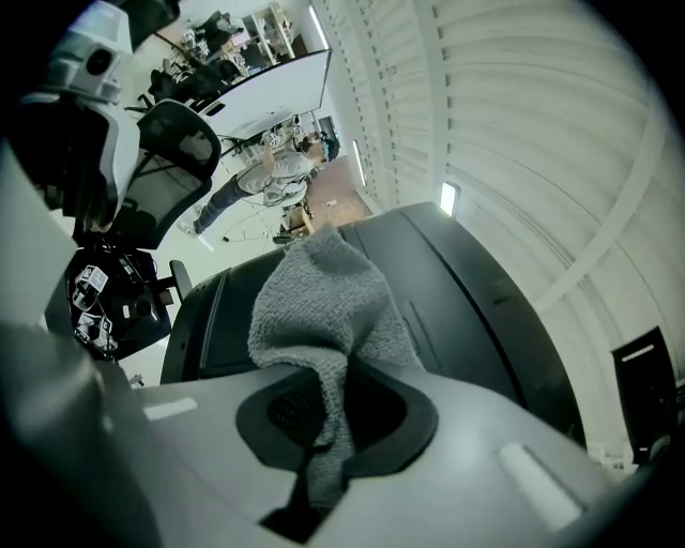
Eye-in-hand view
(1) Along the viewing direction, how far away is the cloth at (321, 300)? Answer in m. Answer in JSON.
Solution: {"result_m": 0.10}
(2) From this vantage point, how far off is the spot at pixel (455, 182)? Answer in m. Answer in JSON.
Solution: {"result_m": 1.52}
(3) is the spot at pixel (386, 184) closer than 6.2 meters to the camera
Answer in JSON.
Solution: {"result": true}
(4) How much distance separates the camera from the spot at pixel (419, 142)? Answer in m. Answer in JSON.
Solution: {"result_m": 1.75}
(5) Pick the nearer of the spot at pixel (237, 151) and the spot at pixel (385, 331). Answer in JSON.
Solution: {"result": "spot at pixel (385, 331)"}
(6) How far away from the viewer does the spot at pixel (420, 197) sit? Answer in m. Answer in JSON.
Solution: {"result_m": 2.35}
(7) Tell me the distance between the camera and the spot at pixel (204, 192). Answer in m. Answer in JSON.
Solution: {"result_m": 0.52}
